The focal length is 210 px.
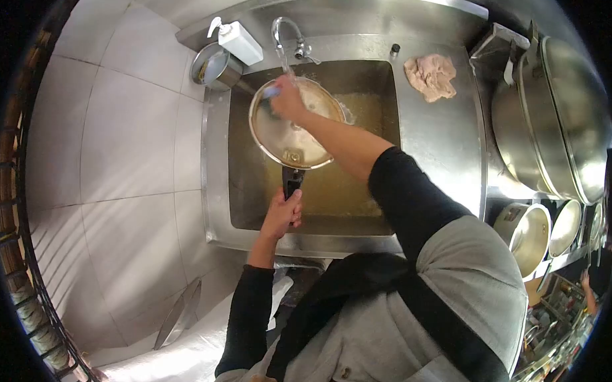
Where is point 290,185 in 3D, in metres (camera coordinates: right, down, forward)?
(-0.037, -0.012, 0.486)

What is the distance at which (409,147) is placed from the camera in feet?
1.614

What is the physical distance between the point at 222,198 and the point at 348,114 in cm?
47.3

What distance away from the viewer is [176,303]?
18.21 inches

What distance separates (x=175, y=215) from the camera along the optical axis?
0.514 meters

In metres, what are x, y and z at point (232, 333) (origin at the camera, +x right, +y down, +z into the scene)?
(-0.153, 0.296, 0.330)

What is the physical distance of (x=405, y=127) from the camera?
491 mm

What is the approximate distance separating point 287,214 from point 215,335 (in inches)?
13.88

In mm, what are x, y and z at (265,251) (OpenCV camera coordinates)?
(-87, 131, 426)

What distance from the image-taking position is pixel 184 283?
512 millimetres

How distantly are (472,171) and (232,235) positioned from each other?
77.7 cm

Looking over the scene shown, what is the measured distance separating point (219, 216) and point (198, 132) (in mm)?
293

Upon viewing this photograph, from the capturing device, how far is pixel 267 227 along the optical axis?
0.439 meters

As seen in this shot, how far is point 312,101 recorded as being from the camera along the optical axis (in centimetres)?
57.1

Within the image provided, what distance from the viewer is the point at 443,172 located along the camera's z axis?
0.473 m

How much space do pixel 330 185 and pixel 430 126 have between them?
0.453 metres

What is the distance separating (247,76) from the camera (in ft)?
1.981
